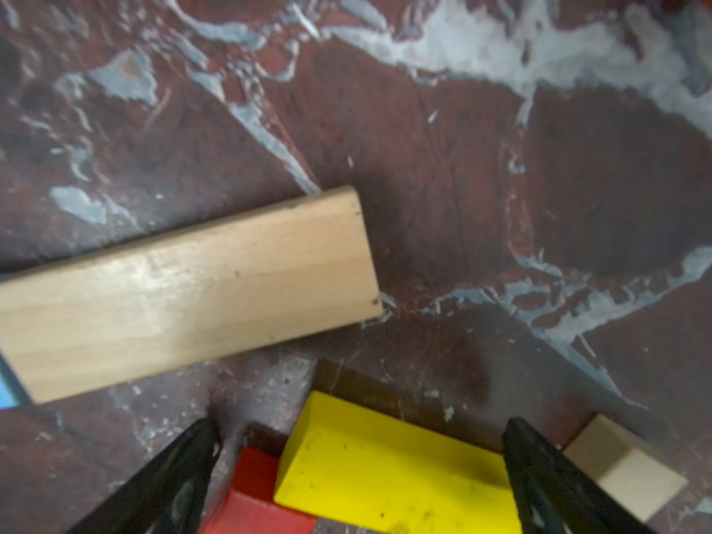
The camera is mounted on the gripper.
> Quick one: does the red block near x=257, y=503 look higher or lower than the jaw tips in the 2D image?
The red block near x=257, y=503 is lower in the 2D image.
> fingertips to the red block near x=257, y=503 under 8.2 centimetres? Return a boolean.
True
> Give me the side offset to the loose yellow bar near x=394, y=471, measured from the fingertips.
1.1 centimetres to the right or so.
